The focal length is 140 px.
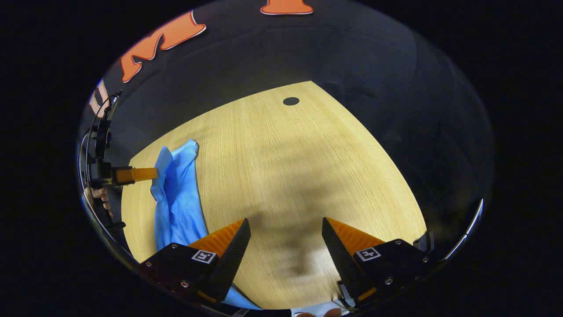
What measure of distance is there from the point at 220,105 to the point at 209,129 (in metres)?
0.164

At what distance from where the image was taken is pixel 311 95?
44.3 cm

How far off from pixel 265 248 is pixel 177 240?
229 mm

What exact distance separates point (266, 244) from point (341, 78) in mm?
678

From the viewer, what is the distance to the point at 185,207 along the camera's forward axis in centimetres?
26.9

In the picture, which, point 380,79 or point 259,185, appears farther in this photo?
point 380,79

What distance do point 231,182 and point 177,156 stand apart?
242 millimetres

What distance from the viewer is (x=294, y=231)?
8.51 inches

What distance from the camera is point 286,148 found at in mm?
322

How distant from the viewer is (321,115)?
36.9 cm

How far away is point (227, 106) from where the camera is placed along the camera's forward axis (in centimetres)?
50.4

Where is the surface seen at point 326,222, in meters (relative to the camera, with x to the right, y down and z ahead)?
(0.048, 0.074, 0.136)

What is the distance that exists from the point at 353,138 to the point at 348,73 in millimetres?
377

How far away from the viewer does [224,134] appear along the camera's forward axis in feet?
1.304

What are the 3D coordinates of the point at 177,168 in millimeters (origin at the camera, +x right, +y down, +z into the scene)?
(-318, 22, 341)

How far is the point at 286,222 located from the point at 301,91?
49.0cm

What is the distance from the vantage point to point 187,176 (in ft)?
1.058

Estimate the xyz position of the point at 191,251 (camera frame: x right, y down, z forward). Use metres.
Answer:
(-0.065, 0.072, 0.064)

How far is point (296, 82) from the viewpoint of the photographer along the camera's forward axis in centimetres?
51.1

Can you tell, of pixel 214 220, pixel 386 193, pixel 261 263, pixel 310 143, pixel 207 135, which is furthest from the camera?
pixel 207 135

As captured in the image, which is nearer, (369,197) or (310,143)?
(369,197)

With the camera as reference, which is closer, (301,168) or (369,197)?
(369,197)

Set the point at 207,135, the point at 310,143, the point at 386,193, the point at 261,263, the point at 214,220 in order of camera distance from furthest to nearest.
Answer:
the point at 207,135 → the point at 310,143 → the point at 214,220 → the point at 386,193 → the point at 261,263
